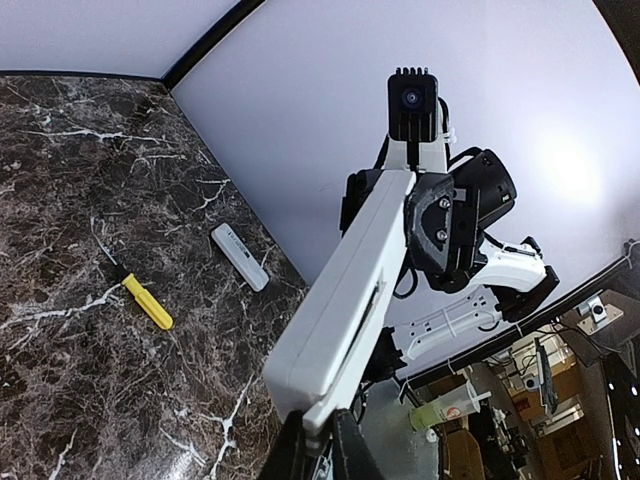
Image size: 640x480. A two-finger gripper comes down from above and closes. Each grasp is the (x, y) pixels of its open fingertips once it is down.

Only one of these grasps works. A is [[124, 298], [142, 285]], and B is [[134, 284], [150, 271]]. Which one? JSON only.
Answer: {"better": "A", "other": "misses"}

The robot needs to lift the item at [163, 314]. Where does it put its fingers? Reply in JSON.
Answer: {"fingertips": [[135, 322], [139, 274]]}

